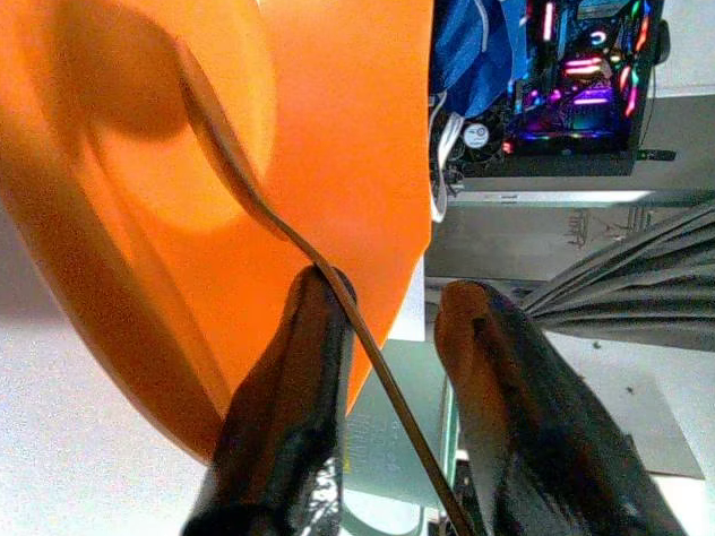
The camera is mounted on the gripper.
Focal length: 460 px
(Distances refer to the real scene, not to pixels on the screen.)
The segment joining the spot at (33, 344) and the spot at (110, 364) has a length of 5.4 cm.
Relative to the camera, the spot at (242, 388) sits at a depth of 6.5 cm.
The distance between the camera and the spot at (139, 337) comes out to 7.1 cm.
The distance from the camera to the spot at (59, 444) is 11.8 cm.
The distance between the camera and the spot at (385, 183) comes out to 22.2 cm.
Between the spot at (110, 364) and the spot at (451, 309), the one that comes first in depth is the spot at (110, 364).
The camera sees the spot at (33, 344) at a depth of 10.7 cm.
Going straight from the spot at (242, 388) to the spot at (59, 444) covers 8.6 cm.
